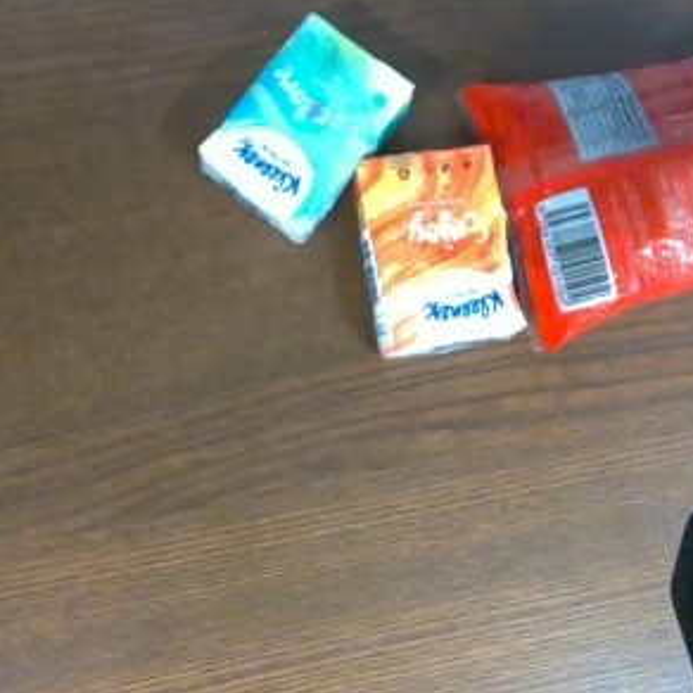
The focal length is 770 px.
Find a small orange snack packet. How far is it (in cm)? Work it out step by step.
Location: (430, 200)
Endpoints: (421, 152), (453, 346)
Span in pixels = sqrt((453 - 421)^2 + (346 - 152)^2) = 197 px
True span ≈ 7.5 cm
Distance from the camera = focal length * true span / span in pixels = 770 * 7.5 / 197 = 29.3 cm
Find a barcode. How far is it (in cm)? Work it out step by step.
Location: (568, 214)
Endpoints: (560, 196), (590, 306)
Span in pixels = sqrt((590 - 560)^2 + (306 - 196)^2) = 114 px
True span ≈ 4.3 cm
Distance from the camera = focal length * true span / span in pixels = 770 * 4.3 / 114 = 29.0 cm
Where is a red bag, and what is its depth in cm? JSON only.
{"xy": [658, 217], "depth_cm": 29.1}
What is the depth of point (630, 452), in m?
0.307
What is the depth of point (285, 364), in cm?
30.4
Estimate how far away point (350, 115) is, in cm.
29.7
